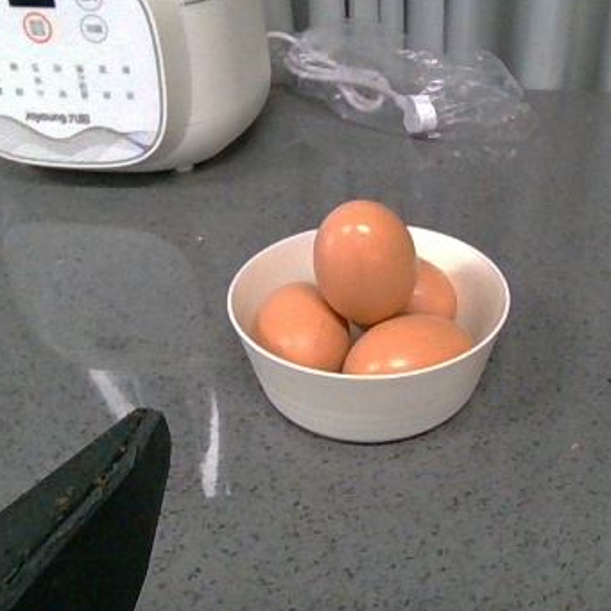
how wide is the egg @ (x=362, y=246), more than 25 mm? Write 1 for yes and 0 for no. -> 1
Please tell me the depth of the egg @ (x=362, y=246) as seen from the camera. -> 276 mm
